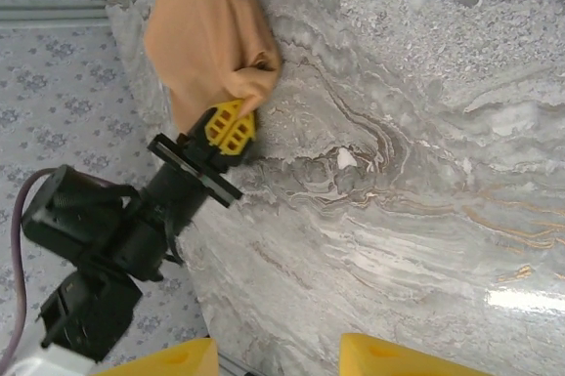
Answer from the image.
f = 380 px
Query: How much lateral travel brings the tool tip in line with the orange cloth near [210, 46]? Answer in a sentence.
Result: The TCP must translate sideways to align with the orange cloth, by 5.9 cm left.
Query: Tell me whether the orange cloth is above or below the gripper axis in the wrist view, and how far. Answer in a sentence.
Result: The TCP, moving up or down in the tool frame to center on the orange cloth, needs to go 5.8 cm up.
Query: If the end effector travels 40 cm straight along where it's pointed, does it stop short of the orange cloth?
Result: no
